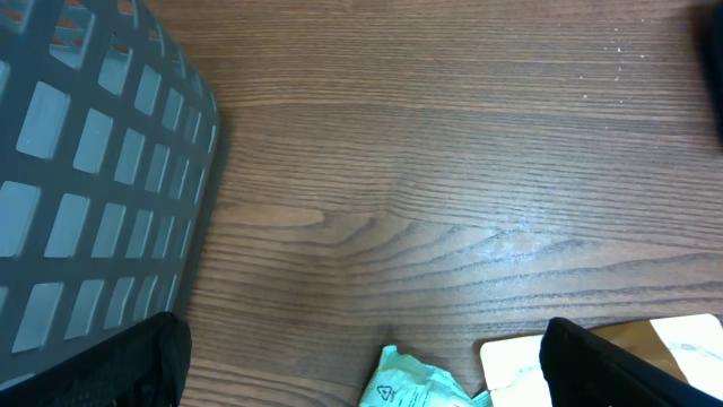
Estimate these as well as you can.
Looking at point <205, 126> and point <253, 138>, the camera sits closer to point <205, 126>.
The range from the camera to point <363, 267> is 0.272 meters.
Point <205, 126> lies at a distance from point <363, 267> of about 0.148 meters.
Along the camera's viewing axis, point <617, 124> is 0.266 meters out.
The z-distance from the camera to point <670, 104> is 0.264 meters.
A straight line from point <253, 138> to point <434, 42> would be 0.167 meters long.
